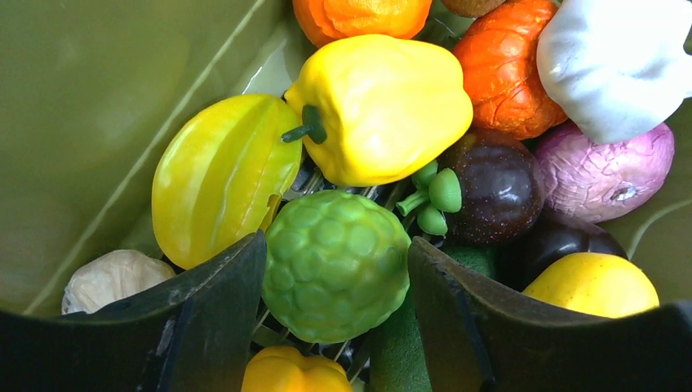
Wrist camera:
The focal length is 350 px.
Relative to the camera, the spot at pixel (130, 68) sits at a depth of 12.6 cm.
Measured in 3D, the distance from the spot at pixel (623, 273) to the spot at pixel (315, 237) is 12.9 cm.
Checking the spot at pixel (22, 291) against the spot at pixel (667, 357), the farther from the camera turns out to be the spot at pixel (22, 291).
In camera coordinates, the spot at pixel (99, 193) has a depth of 15.1 cm.
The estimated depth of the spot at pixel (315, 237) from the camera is 14.5 cm.
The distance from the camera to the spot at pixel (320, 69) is 16.1 cm.
